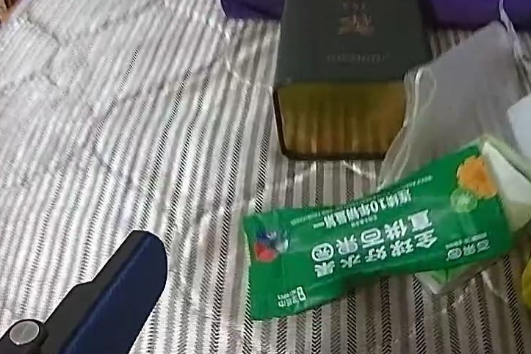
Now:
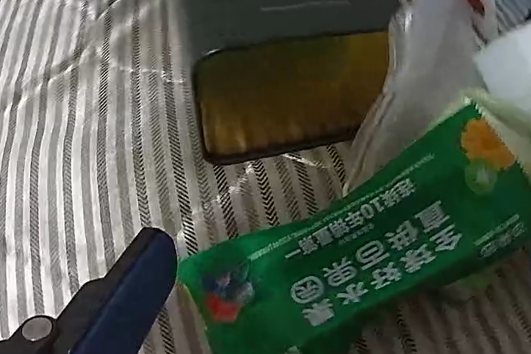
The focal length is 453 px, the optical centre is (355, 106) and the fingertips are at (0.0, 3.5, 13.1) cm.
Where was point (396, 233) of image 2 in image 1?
[391, 227]
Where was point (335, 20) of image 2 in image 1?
[376, 71]
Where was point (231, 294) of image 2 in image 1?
[273, 244]
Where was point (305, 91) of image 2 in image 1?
[362, 119]
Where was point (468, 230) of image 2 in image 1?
[443, 236]
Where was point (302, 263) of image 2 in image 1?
[324, 233]
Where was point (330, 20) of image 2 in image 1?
[373, 70]
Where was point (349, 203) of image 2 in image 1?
[364, 199]
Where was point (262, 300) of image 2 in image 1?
[291, 252]
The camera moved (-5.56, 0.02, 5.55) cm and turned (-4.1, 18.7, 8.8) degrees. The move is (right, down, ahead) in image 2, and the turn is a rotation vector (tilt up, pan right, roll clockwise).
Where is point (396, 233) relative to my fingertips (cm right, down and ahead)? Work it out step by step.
In image 1: (391, 227)
Lens distortion: small
Corrected for the turn = (391, 227) rotated by (4.1, -18.7, -8.8) degrees = (258, 199)
Shift in x = 258 - 396 = -138 px
Pixels from centre = 258 - 355 = -97 px
Depth = (focal length * move right - pixels from centre * move ahead) / shift = (453 * (-5.56) - (-97) * 5.55) / (-138) = (-2518.68 - (-538.35)) / (-138) = -1980.33 / (-138) = 14.4 cm
Right of the camera = (x - centre x) * depth / focal length = (396 - 355) * 14.4 / 453 = 1.3 cm
Down from the camera = (y - centre y) * depth / focal length = (233 - 106) * 14.4 / 453 = 4.0 cm
From the fingertips = (right, down, depth) - fingertips = (1.3, 4.0, 14.4) - (0.0, 3.5, 13.1) = (1.3, 0.5, 1.3) cm
Would closing now pinch that exact spot? maybe
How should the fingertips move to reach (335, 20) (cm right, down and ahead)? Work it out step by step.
In image 1: (376, 71)
Lens distortion: small
Corrected for the turn = (376, 71) rotated by (4.1, -18.7, -8.8) degrees = (216, 45)
Shift in x = 216 - 335 = -119 px
Pixels from centre = 216 - 355 = -139 px
Depth = (focal length * move right - pixels from centre * move ahead) / shift = (453 * (-5.56) - (-139) * 5.55) / (-119) = (-2518.68 - (-771.45)) / (-119) = -1747.23 / (-119) = 14.7 cm
Right of the camera = (x - centre x) * depth / focal length = (335 - 355) * 14.7 / 453 = -0.6 cm
Down from the camera = (y - centre y) * depth / focal length = (20 - 106) * 14.7 / 453 = -2.8 cm
From the fingertips = (right, down, depth) - fingertips = (-0.6, -2.8, 14.7) - (0.0, 3.5, 13.1) = (-0.6, -6.3, 1.6) cm
Would closing now pinch that exact spot? no
